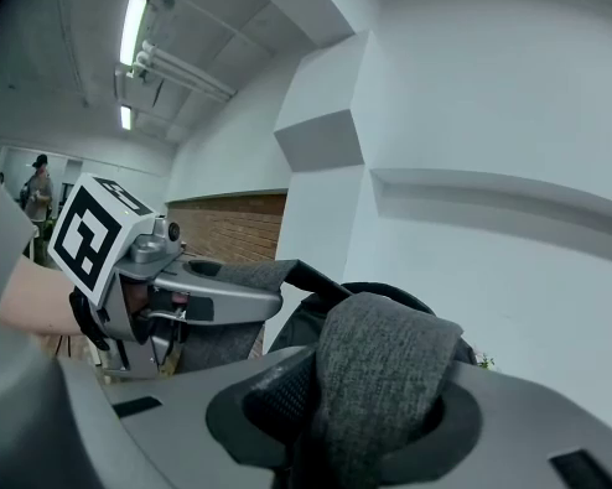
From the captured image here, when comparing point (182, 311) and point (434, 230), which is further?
point (434, 230)

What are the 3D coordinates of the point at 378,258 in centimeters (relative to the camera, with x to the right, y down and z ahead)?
(31.4, 5.9, 77.1)

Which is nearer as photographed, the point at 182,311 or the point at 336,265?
the point at 182,311

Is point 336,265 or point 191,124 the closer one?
point 336,265

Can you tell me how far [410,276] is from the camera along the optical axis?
670 mm

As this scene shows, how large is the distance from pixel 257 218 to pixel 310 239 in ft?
2.79

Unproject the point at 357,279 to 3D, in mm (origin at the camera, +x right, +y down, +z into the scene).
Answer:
(213, 146, 753)

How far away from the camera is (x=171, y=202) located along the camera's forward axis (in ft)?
13.71

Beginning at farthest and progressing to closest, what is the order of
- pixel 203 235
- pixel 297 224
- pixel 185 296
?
pixel 203 235 > pixel 297 224 > pixel 185 296

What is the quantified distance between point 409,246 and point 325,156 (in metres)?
0.52

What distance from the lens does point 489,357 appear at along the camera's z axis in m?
0.40

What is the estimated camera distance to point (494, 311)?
43.6cm

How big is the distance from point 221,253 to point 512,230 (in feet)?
7.32

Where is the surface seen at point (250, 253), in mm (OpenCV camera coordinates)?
(-457, 70, 1553)

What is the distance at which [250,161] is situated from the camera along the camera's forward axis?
143.9cm

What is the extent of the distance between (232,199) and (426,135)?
1812 mm

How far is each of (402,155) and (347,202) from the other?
0.27m

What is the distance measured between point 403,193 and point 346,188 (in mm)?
257

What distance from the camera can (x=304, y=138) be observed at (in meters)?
0.75

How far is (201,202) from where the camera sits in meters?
2.65

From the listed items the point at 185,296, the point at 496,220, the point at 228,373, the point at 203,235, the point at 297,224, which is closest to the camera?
the point at 228,373

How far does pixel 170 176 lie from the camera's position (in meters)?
4.66

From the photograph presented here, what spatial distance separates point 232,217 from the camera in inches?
72.86
